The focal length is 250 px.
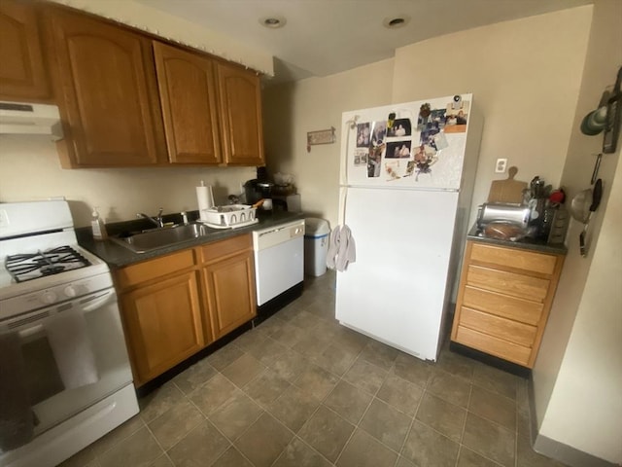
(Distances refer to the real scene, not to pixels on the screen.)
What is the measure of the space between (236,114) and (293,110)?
4.51ft

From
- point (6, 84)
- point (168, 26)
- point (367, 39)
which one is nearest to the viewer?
point (6, 84)

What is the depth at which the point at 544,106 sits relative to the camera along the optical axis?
5.82 feet

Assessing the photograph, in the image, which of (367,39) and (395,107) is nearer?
(395,107)

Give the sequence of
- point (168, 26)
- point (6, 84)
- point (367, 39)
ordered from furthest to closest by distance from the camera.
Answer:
1. point (367, 39)
2. point (168, 26)
3. point (6, 84)

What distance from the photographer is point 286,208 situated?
3.28m

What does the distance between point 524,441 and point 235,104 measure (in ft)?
9.28

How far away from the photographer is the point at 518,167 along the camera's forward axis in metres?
1.92

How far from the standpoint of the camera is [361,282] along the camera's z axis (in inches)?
76.0

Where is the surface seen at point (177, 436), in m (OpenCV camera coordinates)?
(-0.70, 1.06, 1.32)

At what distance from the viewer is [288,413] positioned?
1.44 meters

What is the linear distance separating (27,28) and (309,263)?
8.85ft

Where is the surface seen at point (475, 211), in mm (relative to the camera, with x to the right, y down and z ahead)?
(1394, -185, 2135)

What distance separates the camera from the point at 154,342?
151cm

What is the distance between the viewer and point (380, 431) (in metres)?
1.34

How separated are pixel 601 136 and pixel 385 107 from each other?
1.06 meters

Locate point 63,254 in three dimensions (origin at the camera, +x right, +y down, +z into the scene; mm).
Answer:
(-1334, 113, 1360)

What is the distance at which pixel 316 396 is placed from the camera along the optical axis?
5.05 feet

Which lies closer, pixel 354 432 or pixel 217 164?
pixel 354 432

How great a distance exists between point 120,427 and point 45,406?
0.42 meters

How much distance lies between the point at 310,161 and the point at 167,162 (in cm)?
183

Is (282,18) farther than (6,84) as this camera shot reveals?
Yes

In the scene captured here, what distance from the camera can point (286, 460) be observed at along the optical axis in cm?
120
